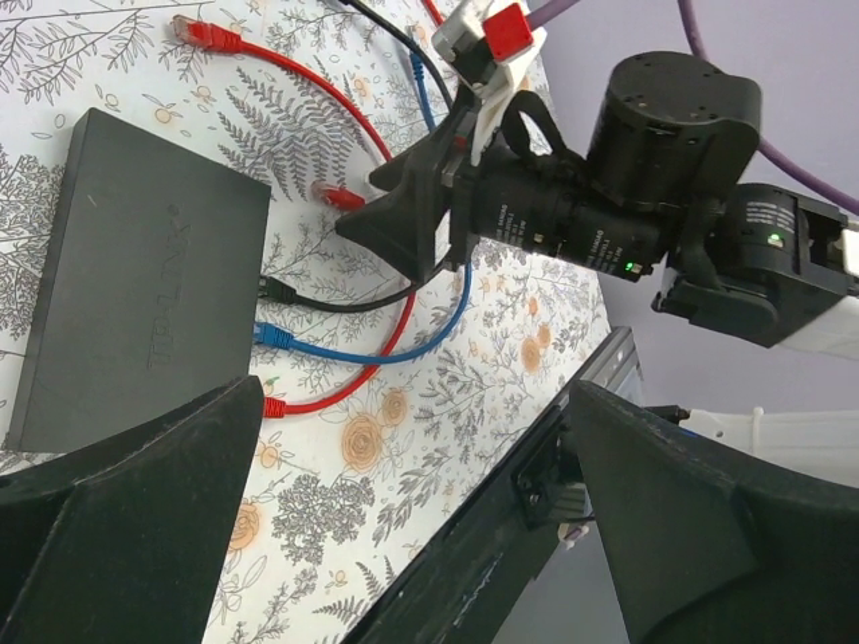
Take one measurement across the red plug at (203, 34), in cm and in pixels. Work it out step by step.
Actual span ≈ 4.1 cm
Edge pixels: (173, 26), (242, 45)
Span in the image = sqrt((242 - 173)^2 + (45 - 26)^2) = 72 px
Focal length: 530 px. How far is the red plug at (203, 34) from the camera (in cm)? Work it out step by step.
Depth = focal length * actual span / span in the image = 530 * 4.1 / 72 = 30.2 cm
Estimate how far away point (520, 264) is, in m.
0.581
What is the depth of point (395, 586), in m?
0.394
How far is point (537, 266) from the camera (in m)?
0.611
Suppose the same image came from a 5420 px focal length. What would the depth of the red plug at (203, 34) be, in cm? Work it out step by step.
Depth = focal length * actual span / span in the image = 5420 * 4.1 / 72 = 308.6 cm
